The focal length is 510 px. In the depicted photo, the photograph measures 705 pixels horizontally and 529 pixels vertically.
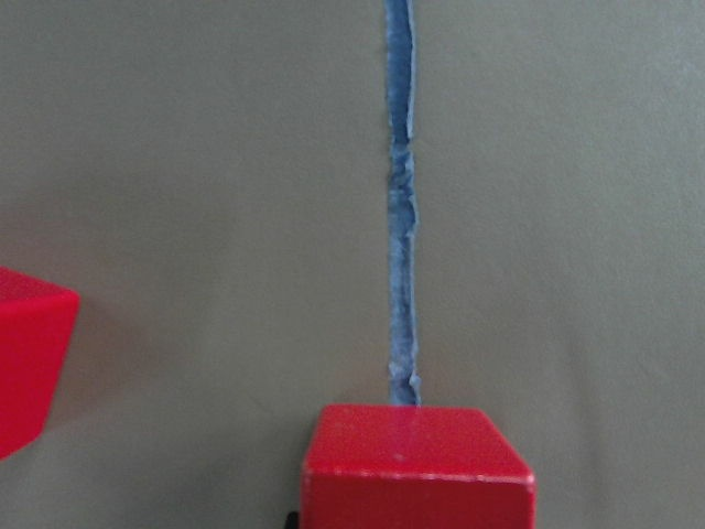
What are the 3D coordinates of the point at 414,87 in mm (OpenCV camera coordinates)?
(19, -54, 156)

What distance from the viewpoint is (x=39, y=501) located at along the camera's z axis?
162mm

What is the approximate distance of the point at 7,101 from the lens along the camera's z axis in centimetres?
15.7

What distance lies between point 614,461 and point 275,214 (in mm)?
131

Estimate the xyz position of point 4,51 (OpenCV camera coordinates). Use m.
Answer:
(-0.108, -0.065, 0.156)

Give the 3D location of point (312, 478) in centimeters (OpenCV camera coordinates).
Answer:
(-0.8, 4.4, 10.4)

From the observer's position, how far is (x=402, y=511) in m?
0.10

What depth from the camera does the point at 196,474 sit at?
0.528ft

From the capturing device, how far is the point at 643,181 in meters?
0.16

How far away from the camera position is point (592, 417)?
0.16m

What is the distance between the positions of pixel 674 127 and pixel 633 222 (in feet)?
0.10

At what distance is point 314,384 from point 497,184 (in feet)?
0.28

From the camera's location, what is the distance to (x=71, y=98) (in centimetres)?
15.7

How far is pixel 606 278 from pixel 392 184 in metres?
0.07

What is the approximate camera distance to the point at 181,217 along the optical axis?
0.518 ft

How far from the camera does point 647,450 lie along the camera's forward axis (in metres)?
0.16

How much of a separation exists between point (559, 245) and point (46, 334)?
154 mm
